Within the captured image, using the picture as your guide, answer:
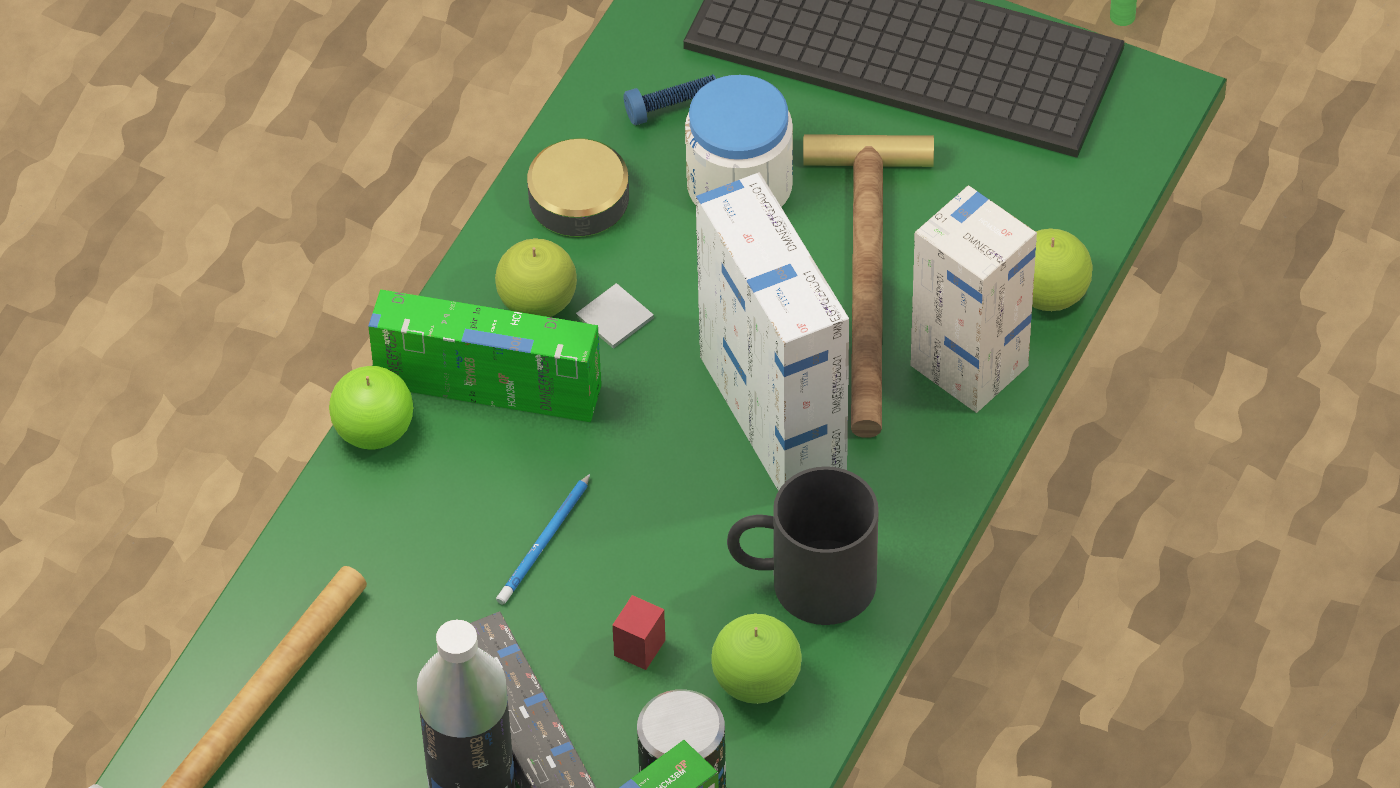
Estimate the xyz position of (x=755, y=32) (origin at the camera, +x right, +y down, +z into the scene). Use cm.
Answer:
(4.8, -31.3, 414.5)

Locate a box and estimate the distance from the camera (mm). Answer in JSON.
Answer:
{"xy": [488, 355], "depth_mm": 3873}

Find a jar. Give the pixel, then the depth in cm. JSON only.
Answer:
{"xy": [739, 136], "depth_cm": 396.6}

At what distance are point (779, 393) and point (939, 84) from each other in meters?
0.46

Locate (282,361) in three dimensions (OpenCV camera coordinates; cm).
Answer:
(-43.4, -3.4, 498.3)

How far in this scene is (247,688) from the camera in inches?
147.28

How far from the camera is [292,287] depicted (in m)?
5.04

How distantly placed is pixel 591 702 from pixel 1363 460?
1372 mm

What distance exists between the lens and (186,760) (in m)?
3.70

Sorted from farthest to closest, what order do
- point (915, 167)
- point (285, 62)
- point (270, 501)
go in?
point (285, 62)
point (270, 501)
point (915, 167)

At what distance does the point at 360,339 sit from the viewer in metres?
5.00

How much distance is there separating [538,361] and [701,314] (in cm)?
14.2

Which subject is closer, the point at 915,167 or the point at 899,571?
the point at 899,571

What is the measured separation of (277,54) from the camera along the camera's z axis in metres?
5.23

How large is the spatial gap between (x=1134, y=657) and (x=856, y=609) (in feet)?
3.30

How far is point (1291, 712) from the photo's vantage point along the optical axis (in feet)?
15.44

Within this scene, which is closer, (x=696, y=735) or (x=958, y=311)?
(x=696, y=735)

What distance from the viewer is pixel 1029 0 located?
17.256 ft

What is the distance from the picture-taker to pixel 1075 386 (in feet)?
16.23
